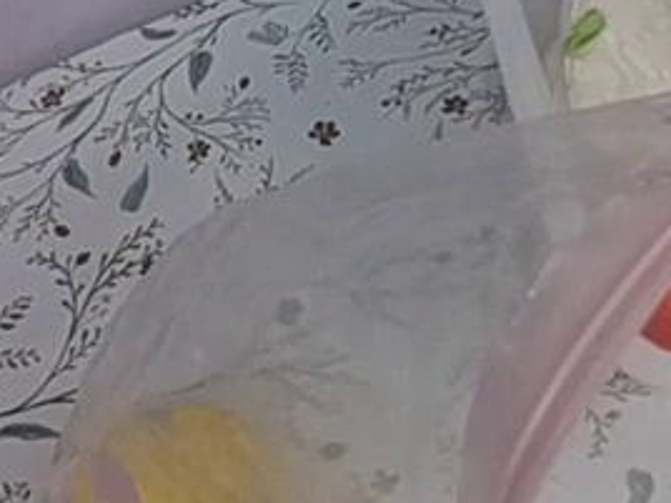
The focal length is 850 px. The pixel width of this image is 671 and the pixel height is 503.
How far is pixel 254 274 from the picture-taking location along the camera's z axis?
0.42 meters

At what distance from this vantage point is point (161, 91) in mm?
493

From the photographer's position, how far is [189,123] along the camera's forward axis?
0.48m

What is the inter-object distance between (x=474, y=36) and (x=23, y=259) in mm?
289

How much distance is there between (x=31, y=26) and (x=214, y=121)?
0.459ft

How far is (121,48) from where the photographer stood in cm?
51.5

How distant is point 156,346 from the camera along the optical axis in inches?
15.38

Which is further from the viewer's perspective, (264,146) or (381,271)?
(264,146)

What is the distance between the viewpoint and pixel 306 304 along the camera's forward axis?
412 mm

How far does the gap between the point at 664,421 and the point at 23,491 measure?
0.30 meters

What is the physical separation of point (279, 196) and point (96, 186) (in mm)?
108

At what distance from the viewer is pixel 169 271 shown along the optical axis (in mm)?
421

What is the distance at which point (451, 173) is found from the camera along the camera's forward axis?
1.407 feet

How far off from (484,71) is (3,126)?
29.1 cm

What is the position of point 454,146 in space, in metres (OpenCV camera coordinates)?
(0.062, -0.055, 0.440)

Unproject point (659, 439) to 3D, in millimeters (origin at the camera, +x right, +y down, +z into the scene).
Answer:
(143, 86, 357)

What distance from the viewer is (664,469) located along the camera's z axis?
0.35 m

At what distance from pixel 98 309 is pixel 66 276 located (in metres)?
0.03

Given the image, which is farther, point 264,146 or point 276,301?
point 264,146

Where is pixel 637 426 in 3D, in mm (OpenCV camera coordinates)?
(133, 80, 361)
